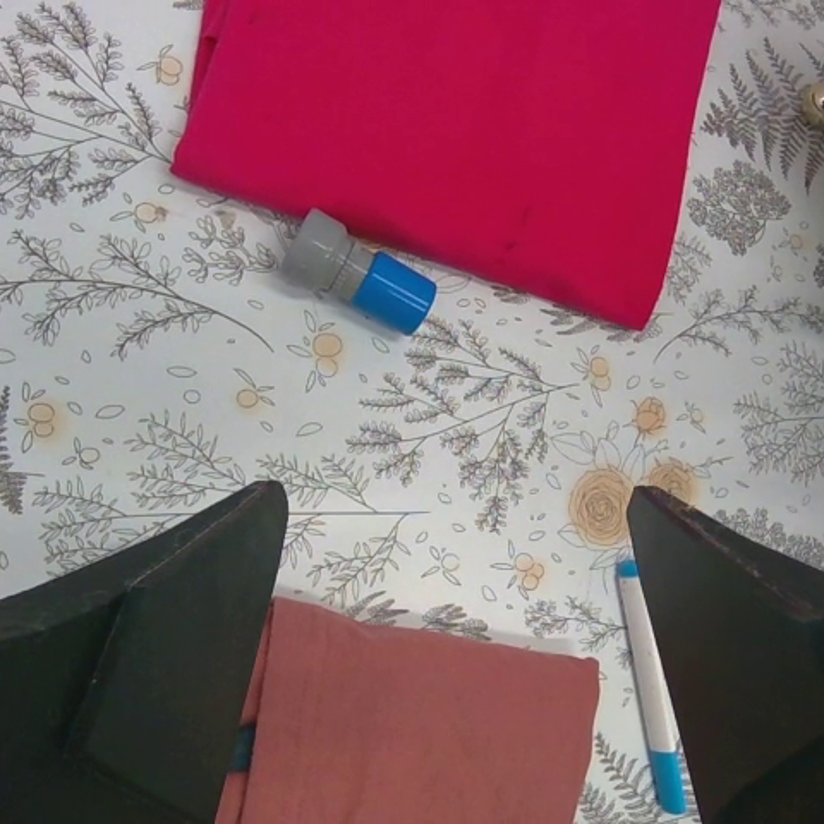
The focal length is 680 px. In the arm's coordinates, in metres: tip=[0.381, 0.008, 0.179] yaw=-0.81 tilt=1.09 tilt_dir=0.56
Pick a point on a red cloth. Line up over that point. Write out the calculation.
Red cloth: at (496, 138)
Where the gripper would land: (335, 518)
Offset right in the image ≈ 0.067 m
Offset up in the image ≈ 0.182 m
Image right, in the arm's axes = (cos(yaw), sin(yaw)) = (cos(-0.81), sin(-0.81)) = (0.689, -0.724)
Image up, in the arm's axes = (-sin(yaw), cos(yaw)) = (0.724, 0.689)
Move = offset right · image right + offset up · image up = 0.067 · (0.689, -0.724) + 0.182 · (0.724, 0.689) = (0.178, 0.077) m
Target = tip + move = (0.381, 0.008) + (0.178, 0.077) = (0.559, 0.085) m
Length of the move = √(0.178² + 0.077²) = 0.194 m
Lined up before the move (within 0.02 m)? 0.194 ≥ 0.02, so no
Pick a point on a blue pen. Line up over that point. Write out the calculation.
Blue pen: at (653, 694)
Where the gripper would land: (335, 518)
Offset right in the image ≈ 0.159 m
Offset up in the image ≈ -0.085 m
Image right, in the arm's axes = (cos(yaw), sin(yaw)) = (cos(-0.81), sin(-0.81)) = (0.689, -0.724)
Image up, in the arm's axes = (-sin(yaw), cos(yaw)) = (0.724, 0.689)
Move = offset right · image right + offset up · image up = 0.159 · (0.689, -0.724) + (-0.085) · (0.724, 0.689) = (0.048, -0.174) m
Target = tip + move = (0.381, 0.008) + (0.048, -0.174) = (0.429, -0.166) m
Length of the move = √(0.048² + (-0.174)²) = 0.180 m
Lined up before the move (within 0.02 m)? 0.180 ≥ 0.02, so no
